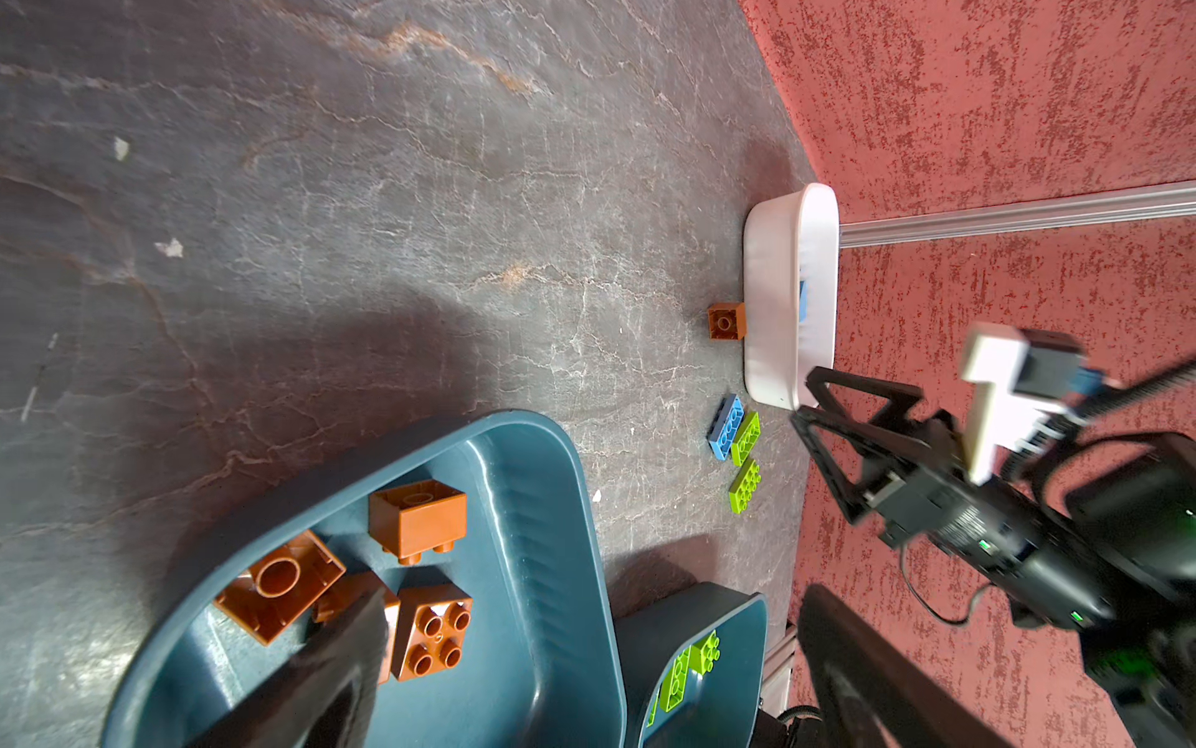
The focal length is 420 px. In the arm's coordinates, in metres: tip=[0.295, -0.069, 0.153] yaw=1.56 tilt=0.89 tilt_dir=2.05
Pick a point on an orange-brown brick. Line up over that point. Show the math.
Orange-brown brick: pixel (417, 515)
Going straight down, the gripper lands at: (350, 472)
Gap right in the picture ≈ 0.014 m
Gap up in the picture ≈ -0.013 m
Picture right, in the arm's axes = (cos(yaw), sin(yaw)) = (cos(1.56), sin(1.56)) = (0.011, 1.000)
Picture up, in the arm's axes = (-sin(yaw), cos(yaw)) = (-1.000, 0.011)
Move = gap right × picture right + gap up × picture up = 0.014 × (0.011, 1.000) + (-0.013) × (-1.000, 0.011) = (0.013, 0.014) m
New position = tip + move = (0.295, -0.069) + (0.013, 0.014) = (0.308, -0.055) m
Distance to move = √(0.013² + 0.014²) = 0.019 m
Lined up already (within 0.02 m)? 0.019 < 0.02, so yes
